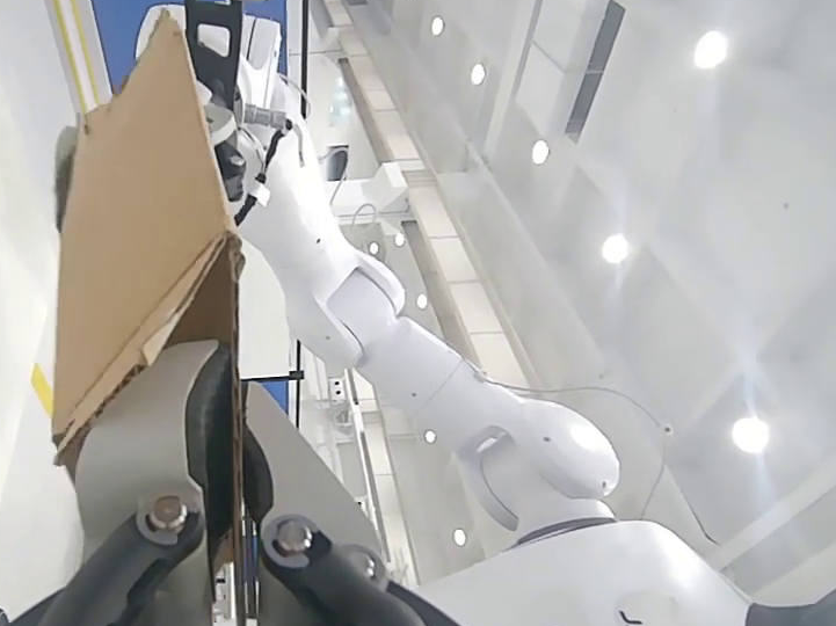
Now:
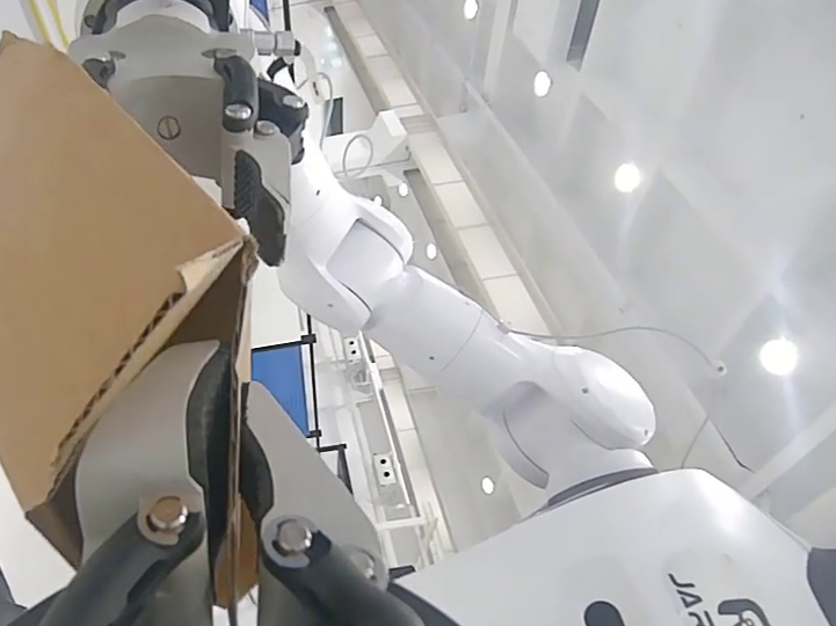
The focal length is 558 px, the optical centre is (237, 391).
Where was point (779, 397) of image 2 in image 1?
[750, 473]
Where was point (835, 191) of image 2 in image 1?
[812, 279]
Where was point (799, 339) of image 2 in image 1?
[771, 418]
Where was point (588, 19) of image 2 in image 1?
[588, 95]
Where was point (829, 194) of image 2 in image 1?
[806, 281]
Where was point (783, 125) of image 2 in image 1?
[766, 212]
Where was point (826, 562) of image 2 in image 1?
[765, 617]
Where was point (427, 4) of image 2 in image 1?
[436, 66]
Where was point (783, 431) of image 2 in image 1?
[751, 508]
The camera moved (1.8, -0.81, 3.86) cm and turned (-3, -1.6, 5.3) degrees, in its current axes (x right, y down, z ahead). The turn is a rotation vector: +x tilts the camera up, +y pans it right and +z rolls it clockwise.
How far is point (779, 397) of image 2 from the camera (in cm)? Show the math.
Same point in image 1: (750, 473)
Lens distortion: too large to triangulate
Depth by eye ≈ 319.9 cm
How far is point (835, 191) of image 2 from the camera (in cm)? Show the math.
Same point in image 1: (812, 279)
Lens distortion: too large to triangulate
Depth by eye ≈ 264.3 cm
